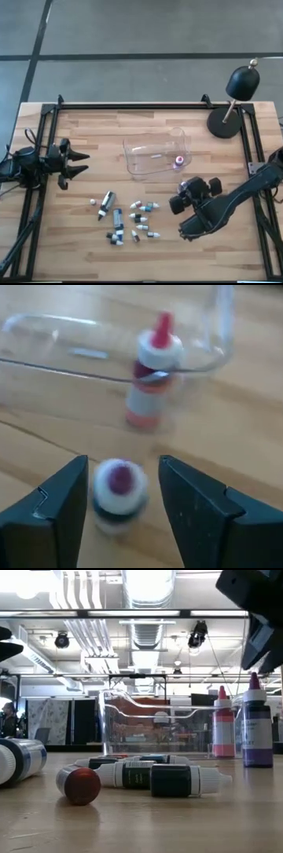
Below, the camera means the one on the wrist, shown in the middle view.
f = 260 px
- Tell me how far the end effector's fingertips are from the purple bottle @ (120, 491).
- 24 mm
